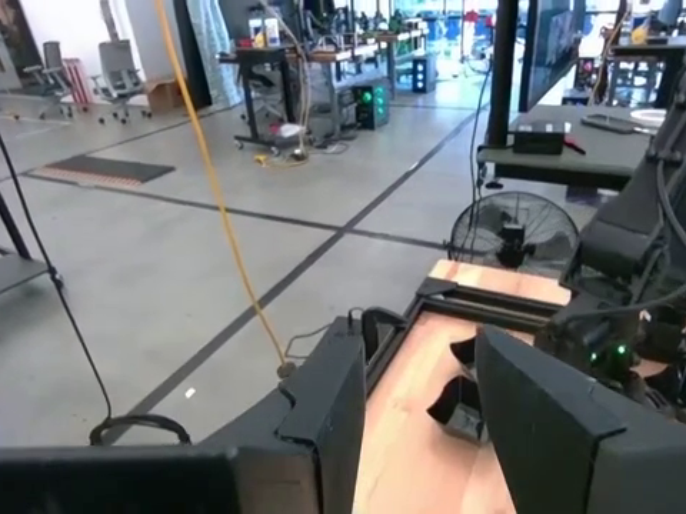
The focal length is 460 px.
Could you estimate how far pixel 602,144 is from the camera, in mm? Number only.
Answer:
1055
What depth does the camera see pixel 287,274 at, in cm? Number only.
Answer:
260.6
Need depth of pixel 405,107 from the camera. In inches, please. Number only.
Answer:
228.4
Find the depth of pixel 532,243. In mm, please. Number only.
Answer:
1919
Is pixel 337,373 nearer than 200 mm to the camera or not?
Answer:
yes
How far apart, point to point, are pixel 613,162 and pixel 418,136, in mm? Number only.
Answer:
3964
